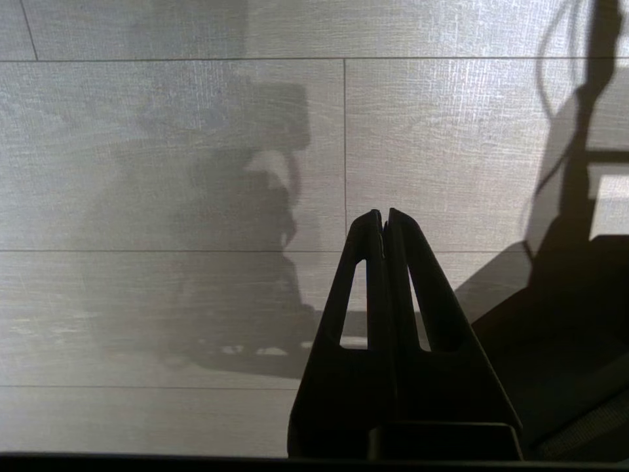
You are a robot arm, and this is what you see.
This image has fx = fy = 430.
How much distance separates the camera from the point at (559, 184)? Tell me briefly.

Looks like 41.3 cm.

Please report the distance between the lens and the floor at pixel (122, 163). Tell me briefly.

45.0 cm from the camera.

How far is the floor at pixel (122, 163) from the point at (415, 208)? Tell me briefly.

It comes to 30.3 cm.

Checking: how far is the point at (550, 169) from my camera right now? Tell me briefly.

The point at (550, 169) sits about 40.8 cm away.

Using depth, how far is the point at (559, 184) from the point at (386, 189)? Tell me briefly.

Approximately 17.4 cm.

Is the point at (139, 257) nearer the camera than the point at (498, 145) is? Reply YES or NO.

NO

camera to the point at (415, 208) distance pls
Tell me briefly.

43.8 cm from the camera.

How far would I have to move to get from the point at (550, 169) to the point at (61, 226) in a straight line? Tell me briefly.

Around 51.9 cm, point to point.

